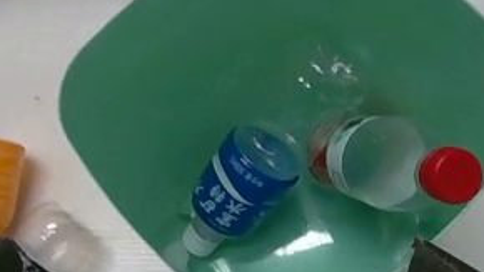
[request] Which item is bigger in physical size, the blue-labelled bottle or the red cap seen at (449, 172)?
[reply] blue-labelled bottle
[request] In this wrist-camera shot, is the red cap seen at (449, 172) to the right or the left of the blue-labelled bottle?
[reply] right
